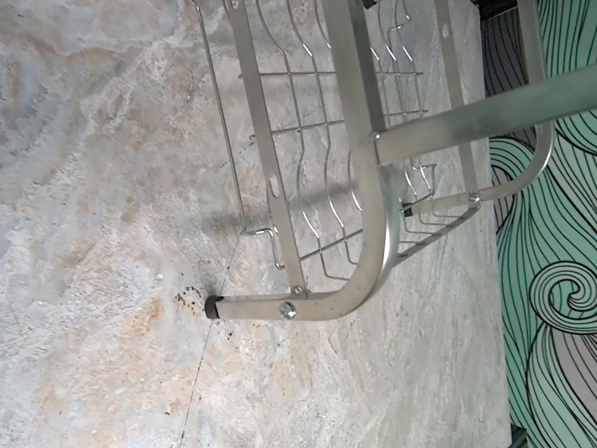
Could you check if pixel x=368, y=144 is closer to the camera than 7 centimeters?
nope

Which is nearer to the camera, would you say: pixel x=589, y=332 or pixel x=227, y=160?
The nearer to the camera, of pixel x=589, y=332 and pixel x=227, y=160, is pixel x=227, y=160.

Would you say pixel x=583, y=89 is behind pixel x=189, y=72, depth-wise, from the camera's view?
nope

